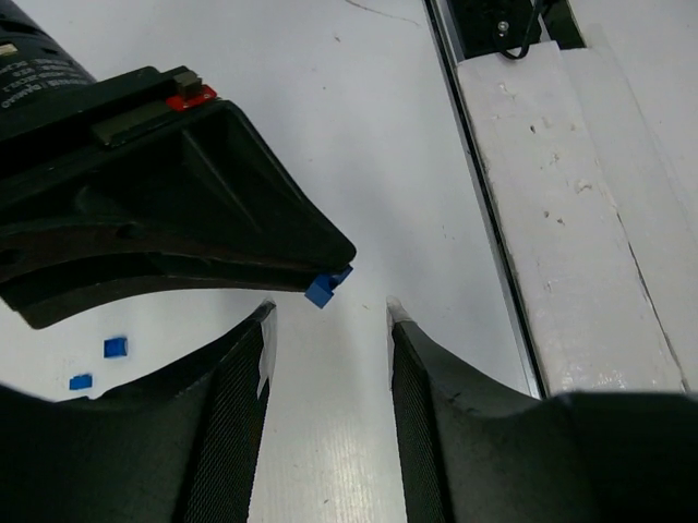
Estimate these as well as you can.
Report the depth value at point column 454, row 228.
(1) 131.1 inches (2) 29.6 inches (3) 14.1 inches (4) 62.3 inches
(3) 14.1 inches
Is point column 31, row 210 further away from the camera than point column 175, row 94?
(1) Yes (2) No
(2) No
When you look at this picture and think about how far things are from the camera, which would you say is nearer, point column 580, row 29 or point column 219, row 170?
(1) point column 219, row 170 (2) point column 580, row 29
(1) point column 219, row 170
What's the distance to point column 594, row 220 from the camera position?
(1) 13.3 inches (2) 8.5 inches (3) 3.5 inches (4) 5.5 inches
(1) 13.3 inches
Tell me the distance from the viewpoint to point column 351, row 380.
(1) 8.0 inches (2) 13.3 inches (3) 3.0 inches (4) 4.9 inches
(2) 13.3 inches
